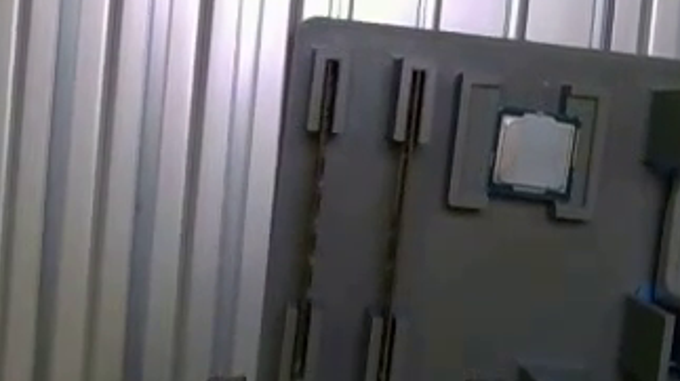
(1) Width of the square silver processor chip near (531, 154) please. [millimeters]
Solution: 34mm wide.
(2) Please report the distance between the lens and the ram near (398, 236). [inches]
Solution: I'd estimate 14.3in.
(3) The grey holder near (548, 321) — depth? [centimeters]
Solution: The camera is 37.0cm from the grey holder near (548, 321).
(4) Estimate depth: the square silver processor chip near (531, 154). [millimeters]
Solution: Roughly 354mm.
